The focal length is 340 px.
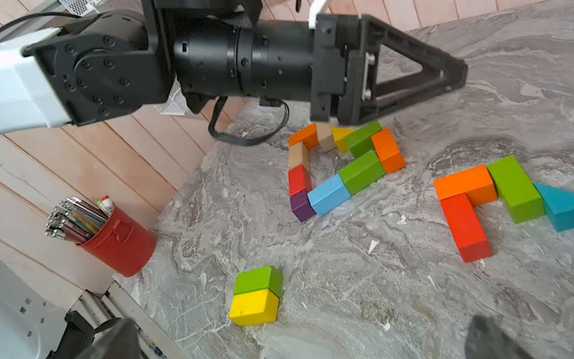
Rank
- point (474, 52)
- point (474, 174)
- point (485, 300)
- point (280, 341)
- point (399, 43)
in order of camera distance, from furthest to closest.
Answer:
point (474, 52) → point (280, 341) → point (474, 174) → point (485, 300) → point (399, 43)

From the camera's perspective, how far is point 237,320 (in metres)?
0.461

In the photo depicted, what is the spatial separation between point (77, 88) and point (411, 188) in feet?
1.278

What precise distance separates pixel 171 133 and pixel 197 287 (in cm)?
41.2

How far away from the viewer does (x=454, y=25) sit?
0.628 metres

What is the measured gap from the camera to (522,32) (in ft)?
1.674

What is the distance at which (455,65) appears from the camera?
21.2cm

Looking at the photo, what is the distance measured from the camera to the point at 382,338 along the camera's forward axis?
1.189 feet

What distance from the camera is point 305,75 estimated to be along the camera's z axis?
231mm

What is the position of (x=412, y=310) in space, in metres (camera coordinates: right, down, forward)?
(0.133, 0.128, 0.360)

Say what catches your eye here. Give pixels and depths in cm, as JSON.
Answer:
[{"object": "green brick", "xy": [516, 187], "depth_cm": 34.0}, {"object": "teal wedge", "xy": [565, 206], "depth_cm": 30.7}, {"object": "orange brick", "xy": [464, 183], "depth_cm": 37.8}, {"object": "red brick", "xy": [464, 230], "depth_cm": 34.7}]

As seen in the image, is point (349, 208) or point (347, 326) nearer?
point (347, 326)

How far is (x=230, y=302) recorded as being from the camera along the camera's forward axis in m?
0.517

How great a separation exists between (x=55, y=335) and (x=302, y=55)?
0.425 meters

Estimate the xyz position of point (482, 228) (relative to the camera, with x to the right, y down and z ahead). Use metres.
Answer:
(0.219, 0.050, 0.367)

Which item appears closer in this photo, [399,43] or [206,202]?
[399,43]

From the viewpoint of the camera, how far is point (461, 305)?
336mm

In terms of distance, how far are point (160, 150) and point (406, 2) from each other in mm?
654
